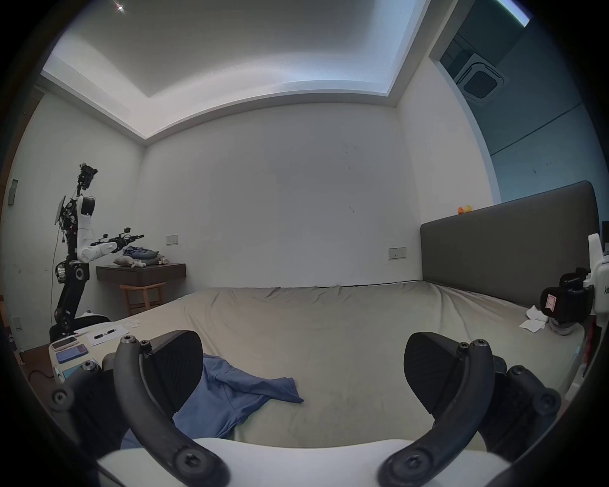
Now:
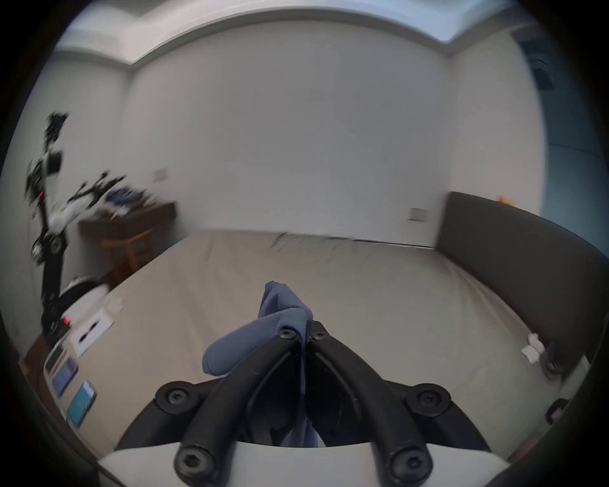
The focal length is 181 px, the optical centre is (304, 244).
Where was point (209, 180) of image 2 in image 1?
[215, 245]
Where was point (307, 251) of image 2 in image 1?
[297, 297]
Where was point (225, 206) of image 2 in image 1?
[228, 267]
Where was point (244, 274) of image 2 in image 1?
[241, 312]
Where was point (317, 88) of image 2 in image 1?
[293, 164]
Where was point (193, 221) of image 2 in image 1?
[201, 280]
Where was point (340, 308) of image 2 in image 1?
[318, 327]
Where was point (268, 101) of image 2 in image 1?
[258, 178]
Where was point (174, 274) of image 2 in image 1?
[183, 311]
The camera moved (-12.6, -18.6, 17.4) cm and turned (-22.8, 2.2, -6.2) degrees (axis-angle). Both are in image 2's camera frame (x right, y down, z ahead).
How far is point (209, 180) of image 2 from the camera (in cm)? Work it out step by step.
In image 1: (215, 245)
Lens distortion: too large to triangulate
Estimated depth: about 120.7 cm
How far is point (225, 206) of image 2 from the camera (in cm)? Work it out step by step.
In image 1: (228, 267)
Lens distortion: too large to triangulate
Estimated depth: about 128.0 cm
